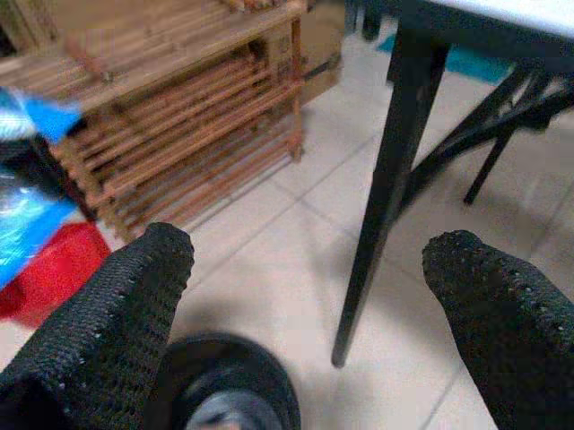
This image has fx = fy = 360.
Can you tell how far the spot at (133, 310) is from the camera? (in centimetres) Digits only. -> 6.7
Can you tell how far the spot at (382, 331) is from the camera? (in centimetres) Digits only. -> 78.0
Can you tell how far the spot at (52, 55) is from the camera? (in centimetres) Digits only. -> 70.4
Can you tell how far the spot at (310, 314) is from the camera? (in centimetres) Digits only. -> 80.9
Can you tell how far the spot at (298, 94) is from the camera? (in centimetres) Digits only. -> 92.9
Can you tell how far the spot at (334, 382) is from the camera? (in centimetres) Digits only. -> 72.2
